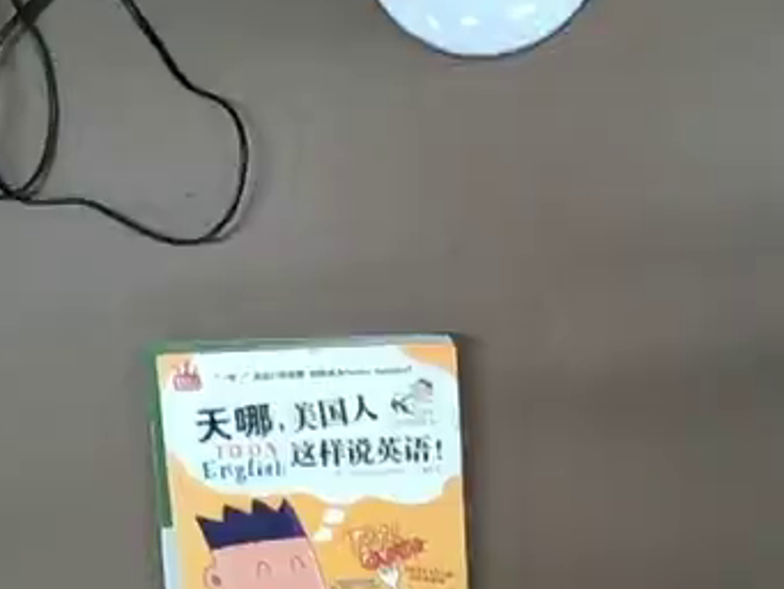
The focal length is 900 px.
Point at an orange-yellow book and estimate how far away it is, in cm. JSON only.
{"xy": [306, 454], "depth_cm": 53.6}
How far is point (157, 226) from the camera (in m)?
0.55
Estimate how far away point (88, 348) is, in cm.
56.2
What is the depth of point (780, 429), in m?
0.55
